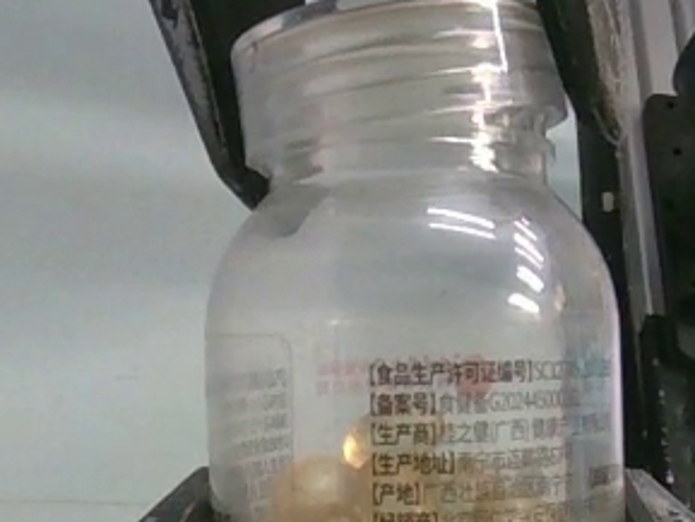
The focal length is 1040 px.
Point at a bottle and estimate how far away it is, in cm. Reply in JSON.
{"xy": [412, 369], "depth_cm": 11.0}
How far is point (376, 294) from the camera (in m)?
0.111
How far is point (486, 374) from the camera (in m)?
0.111
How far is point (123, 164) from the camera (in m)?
0.576
